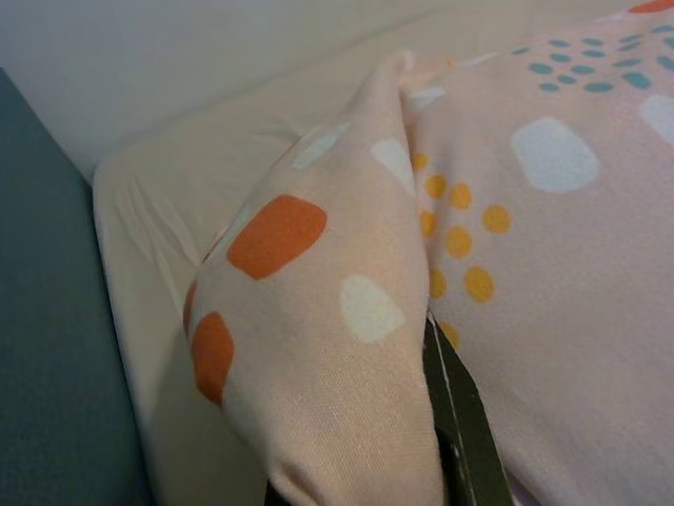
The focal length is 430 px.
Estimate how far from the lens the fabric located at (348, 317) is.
7.1 cm
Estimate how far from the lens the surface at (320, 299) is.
7.3 cm
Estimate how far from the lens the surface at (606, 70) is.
12.1 cm
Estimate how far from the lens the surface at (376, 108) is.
11.2 cm
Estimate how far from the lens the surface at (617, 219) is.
8.9 cm
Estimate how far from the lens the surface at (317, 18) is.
85.4 cm
